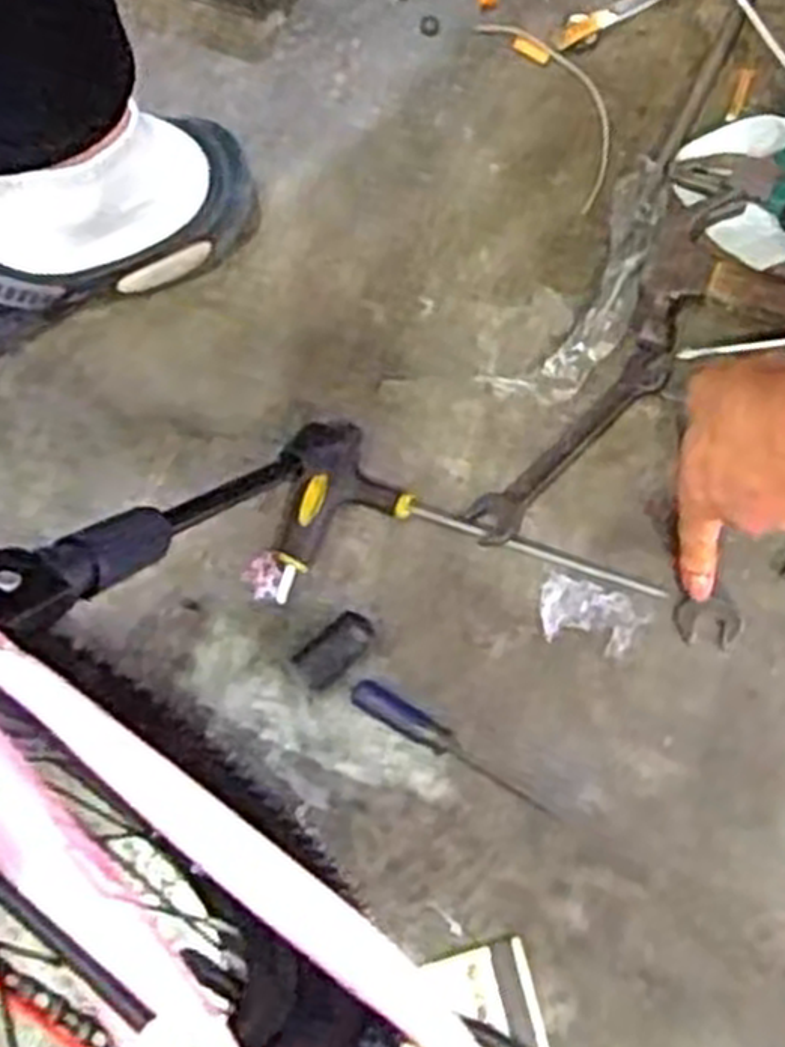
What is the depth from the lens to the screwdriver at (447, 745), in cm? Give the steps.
Opposite edges: (353, 686), (551, 814)
True size across the line of sight ~ 12.4 cm
Size in pixels = sqrt((551 - 353)**2 + (814 - 686)**2) = 236 px
Focal length ~ 1120 px
Distance from the camera = focal length * true size / size in pixels = 1120 * 12.4 / 236 = 58.8 cm
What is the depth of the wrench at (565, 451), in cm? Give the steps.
Opposite edges: (482, 542), (670, 354)
True size across the line of sight ~ 15.0 cm
Size in pixels = sqrt((670 - 482)**2 + (542 - 354)**2) = 266 px
Distance from the camera = focal length * true size / size in pixels = 1120 * 15.0 / 266 = 63.2 cm
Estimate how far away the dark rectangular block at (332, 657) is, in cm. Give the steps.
Opposite edges: (301, 681), (371, 621)
True size across the line of sight ~ 4.9 cm
Size in pixels = sqrt((371 - 301)**2 + (681 - 621)**2) = 92 px
Distance from the camera = focal length * true size / size in pixels = 1120 * 4.9 / 92 = 59.7 cm
